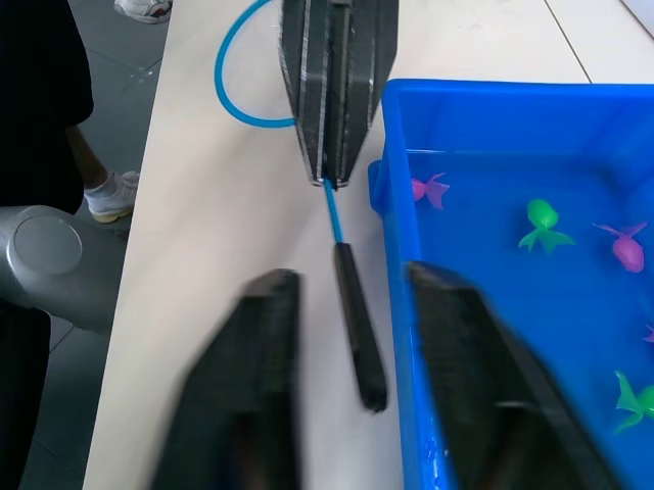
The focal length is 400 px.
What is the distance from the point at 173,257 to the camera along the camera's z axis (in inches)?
11.16

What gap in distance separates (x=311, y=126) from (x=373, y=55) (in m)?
0.025

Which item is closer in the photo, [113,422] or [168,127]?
[113,422]

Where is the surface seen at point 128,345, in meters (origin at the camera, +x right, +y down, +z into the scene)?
(-0.126, 0.066, 0.253)

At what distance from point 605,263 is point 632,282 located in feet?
0.064

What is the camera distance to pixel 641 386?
229 mm

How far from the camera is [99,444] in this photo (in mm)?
227

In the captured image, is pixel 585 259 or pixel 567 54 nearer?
pixel 585 259

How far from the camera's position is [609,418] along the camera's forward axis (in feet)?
0.721

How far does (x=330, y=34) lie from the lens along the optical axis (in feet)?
0.353

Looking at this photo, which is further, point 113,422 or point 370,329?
point 113,422

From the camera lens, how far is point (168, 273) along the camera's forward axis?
278 mm

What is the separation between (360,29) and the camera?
0.108 metres

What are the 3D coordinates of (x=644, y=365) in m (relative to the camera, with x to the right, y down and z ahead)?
(0.190, 0.074, 0.235)

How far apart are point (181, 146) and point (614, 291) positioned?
1.113 ft

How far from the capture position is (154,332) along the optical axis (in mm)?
258

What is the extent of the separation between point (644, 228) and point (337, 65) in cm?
26.9

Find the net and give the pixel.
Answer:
(344,267)
